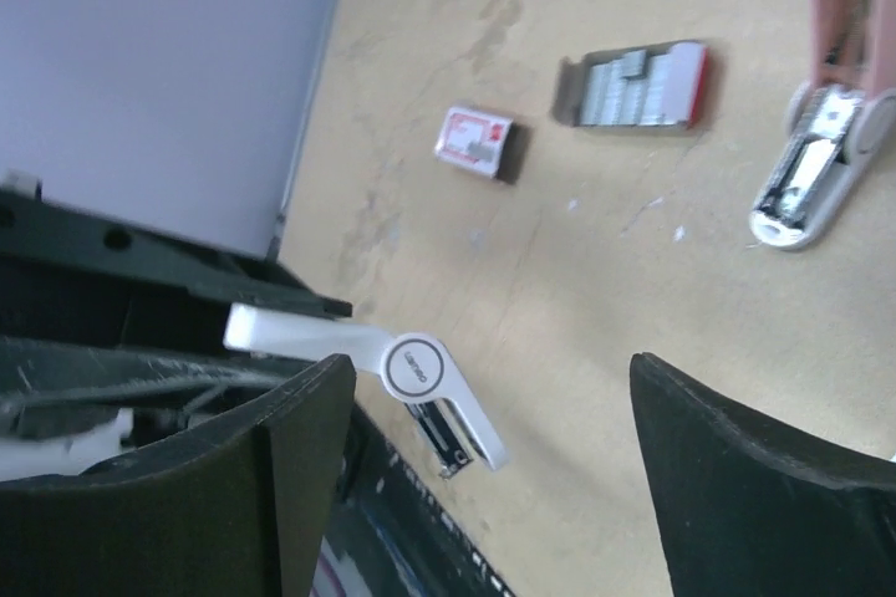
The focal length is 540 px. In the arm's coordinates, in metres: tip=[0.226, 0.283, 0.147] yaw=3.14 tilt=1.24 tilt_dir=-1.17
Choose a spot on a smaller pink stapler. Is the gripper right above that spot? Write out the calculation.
Smaller pink stapler: at (844, 108)
Going straight down, the gripper lands at: (723, 372)
Gap right in the picture ≈ 0.063 m
Gap up in the picture ≈ 0.090 m
Picture right, in the arm's axes = (cos(yaw), sin(yaw)) = (cos(3.14), sin(3.14)) = (-1.000, 0.002)
Picture up, in the arm's axes = (-sin(yaw), cos(yaw)) = (-0.002, -1.000)
Move = gap right * picture right + gap up * picture up = 0.063 * (-1.000, 0.002) + 0.090 * (-0.002, -1.000) = (-0.063, -0.090) m
New position = tip + move = (0.226, 0.283) + (-0.063, -0.090) = (0.163, 0.193) m
Distance to move = sqrt((-0.063)^2 + (-0.090)^2) = 0.110 m
Lined up (within 0.02 m)? 0.110 >= 0.02, so no
